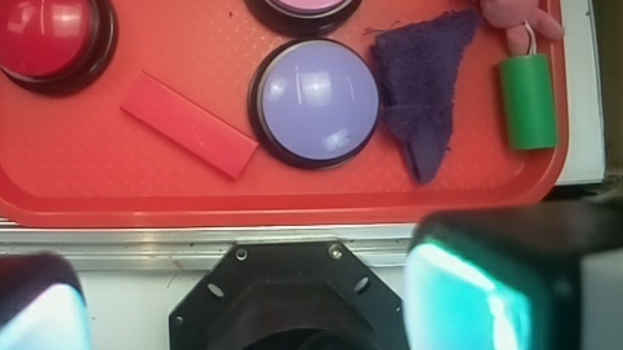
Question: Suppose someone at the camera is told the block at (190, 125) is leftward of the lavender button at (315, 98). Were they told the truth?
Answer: Yes

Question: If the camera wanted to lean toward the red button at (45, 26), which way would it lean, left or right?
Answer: Left

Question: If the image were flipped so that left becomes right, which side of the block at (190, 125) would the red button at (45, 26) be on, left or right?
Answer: Right

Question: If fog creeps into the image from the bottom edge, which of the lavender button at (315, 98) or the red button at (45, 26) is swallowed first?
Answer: The lavender button

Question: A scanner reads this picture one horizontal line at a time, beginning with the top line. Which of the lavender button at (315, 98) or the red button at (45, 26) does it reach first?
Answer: The red button

